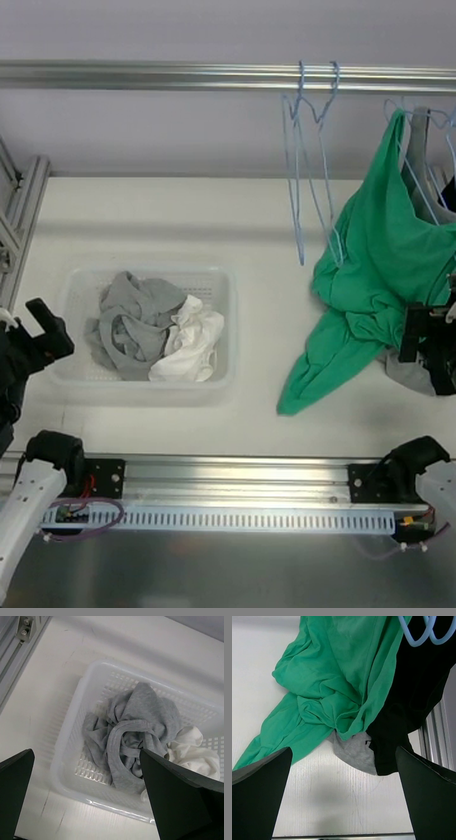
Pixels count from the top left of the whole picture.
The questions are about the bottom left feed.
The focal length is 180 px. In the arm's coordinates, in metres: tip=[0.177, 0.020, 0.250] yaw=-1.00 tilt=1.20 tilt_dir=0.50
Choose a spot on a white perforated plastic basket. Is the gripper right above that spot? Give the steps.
White perforated plastic basket: at (66, 756)
Where the gripper would land: (68, 773)
Gap right in the image ≈ -0.008 m
Gap up in the image ≈ 0.025 m
Image right, in the arm's axes = (cos(yaw), sin(yaw)) = (cos(-1.00), sin(-1.00)) = (0.540, -0.841)
Image up, in the arm's axes = (-sin(yaw), cos(yaw)) = (0.841, 0.540)
Move = gap right · image right + gap up · image up = -0.008 · (0.540, -0.841) + 0.025 · (0.841, 0.540) = (0.017, 0.020) m
New position = tip + move = (0.177, 0.020) + (0.017, 0.020) = (0.194, 0.040) m
Distance to move = √(0.017² + 0.020²) = 0.026 m
Lined up (within 0.02 m)? 0.026 ≥ 0.02, so no
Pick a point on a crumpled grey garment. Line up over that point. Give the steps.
Crumpled grey garment: at (134, 728)
Where the gripper would land: (68, 773)
Gap right in the image ≈ 0.102 m
Gap up in the image ≈ 0.069 m
Image right, in the arm's axes = (cos(yaw), sin(yaw)) = (cos(-1.00), sin(-1.00)) = (0.540, -0.841)
Image up, in the arm's axes = (-sin(yaw), cos(yaw)) = (0.841, 0.540)
Move = gap right · image right + gap up · image up = 0.102 · (0.540, -0.841) + 0.069 · (0.841, 0.540) = (0.113, -0.049) m
New position = tip + move = (0.177, 0.020) + (0.113, -0.049) = (0.290, -0.029) m
Distance to move = √(0.113² + (-0.049)²) = 0.123 m
Lined up before the move (within 0.02 m)? 0.123 ≥ 0.02, so no
